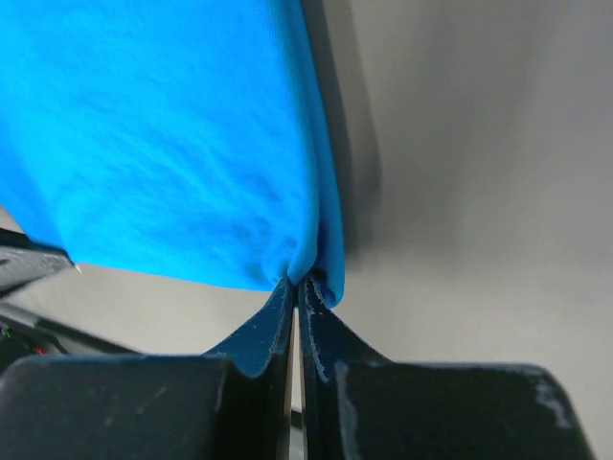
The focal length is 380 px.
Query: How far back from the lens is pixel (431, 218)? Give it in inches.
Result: About 5.1 inches
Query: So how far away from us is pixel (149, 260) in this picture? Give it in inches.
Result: About 7.9 inches
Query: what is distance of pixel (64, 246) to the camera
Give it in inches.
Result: About 9.6 inches
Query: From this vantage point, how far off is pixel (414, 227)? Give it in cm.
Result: About 13.5 centimetres
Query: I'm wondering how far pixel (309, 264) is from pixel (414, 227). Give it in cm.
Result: About 4.0 centimetres
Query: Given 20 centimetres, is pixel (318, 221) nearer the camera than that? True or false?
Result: True
